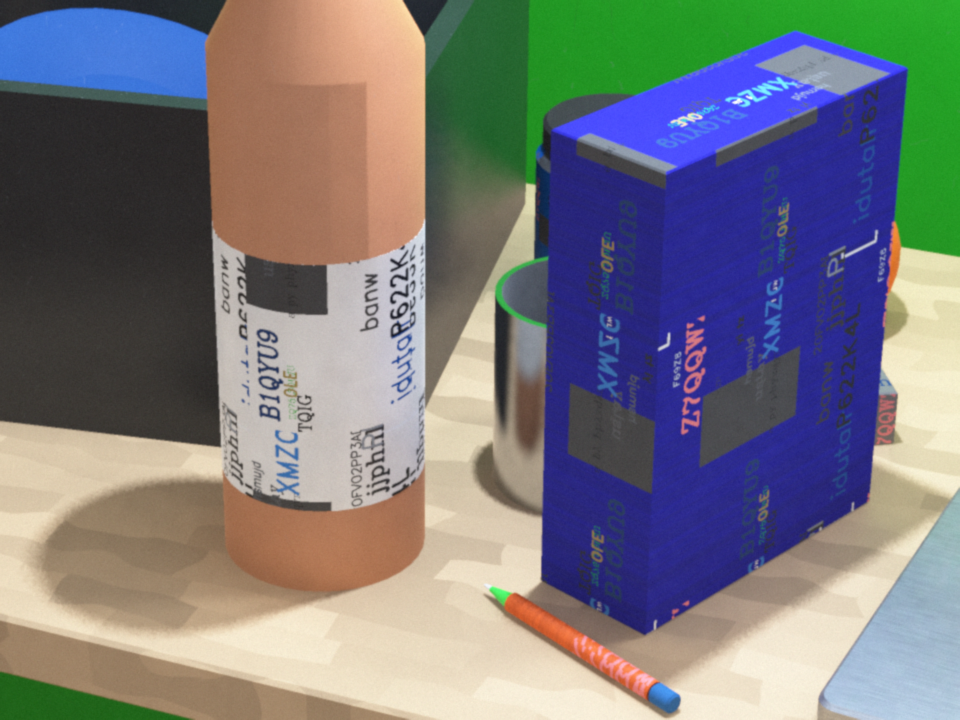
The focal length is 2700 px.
Need depth of the box located at 715,322 from the camera. In centimetres, please. Seen from the camera, the box located at 715,322 lies at a depth of 108.3 centimeters.
Work out how far point 487,397 is from the camera's viewpoint. In centimetres, please. The distance between the lens and point 487,397 is 130.6 centimeters.
Does the gap between the lens and the pen located at 588,650 exceed 50 centimeters? (yes/no) yes
Measure the pen located at 588,650 to the box located at 715,322, straight line. In centimetres, please. The segment joining the pen located at 588,650 and the box located at 715,322 has a length of 14.4 centimeters.
